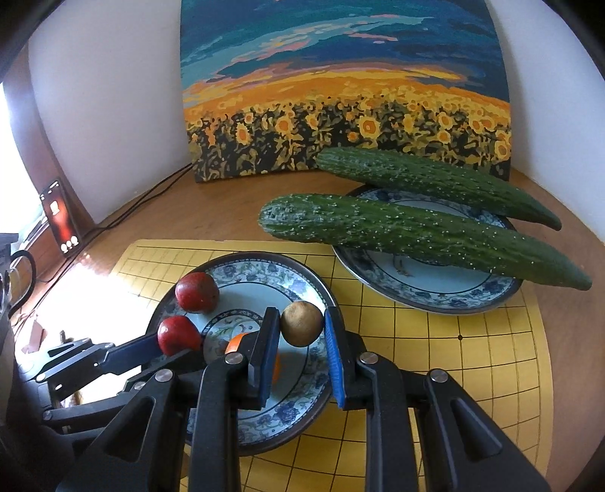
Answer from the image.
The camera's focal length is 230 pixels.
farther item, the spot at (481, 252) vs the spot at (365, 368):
the spot at (481, 252)
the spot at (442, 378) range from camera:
0.062m
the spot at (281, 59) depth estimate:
0.226m
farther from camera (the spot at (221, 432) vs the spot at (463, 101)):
the spot at (463, 101)
